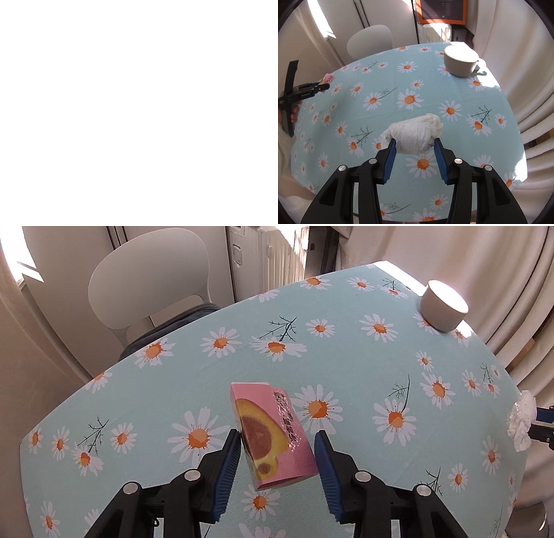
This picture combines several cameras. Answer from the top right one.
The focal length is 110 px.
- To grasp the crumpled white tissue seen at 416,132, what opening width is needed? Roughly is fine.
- 2 inches
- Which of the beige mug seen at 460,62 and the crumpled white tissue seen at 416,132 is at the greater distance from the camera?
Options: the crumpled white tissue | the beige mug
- the beige mug
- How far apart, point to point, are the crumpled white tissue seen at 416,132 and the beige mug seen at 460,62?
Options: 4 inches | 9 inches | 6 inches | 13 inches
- 9 inches
